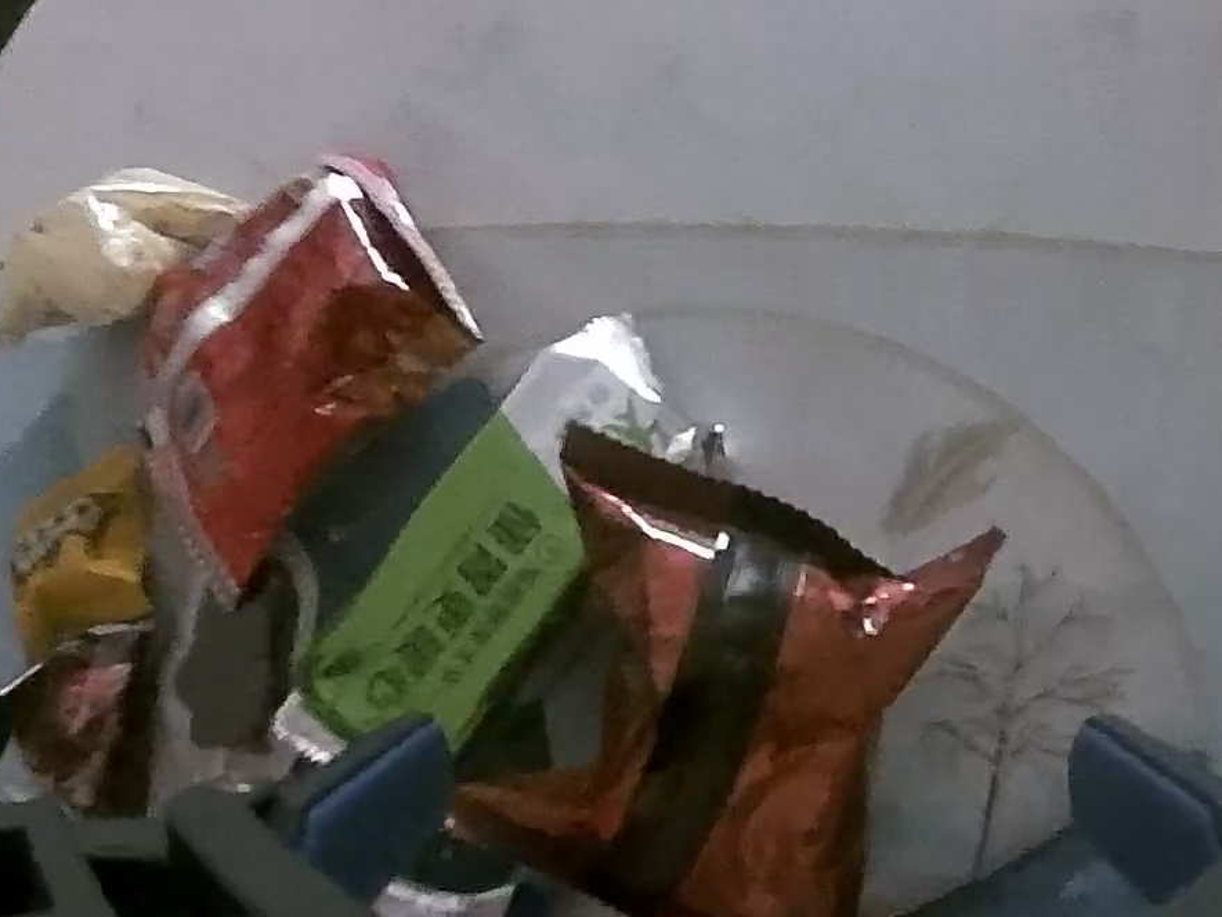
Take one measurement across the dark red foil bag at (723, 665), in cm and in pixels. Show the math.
Physical size ~ 8.1 cm
Edge pixels: (637, 916), (780, 502)
Apparent size = sqrt((780 - 637)**2 + (916 - 502)**2) = 438 px
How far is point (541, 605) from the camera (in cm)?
21.4
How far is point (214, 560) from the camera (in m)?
0.239
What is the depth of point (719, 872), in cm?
17.1
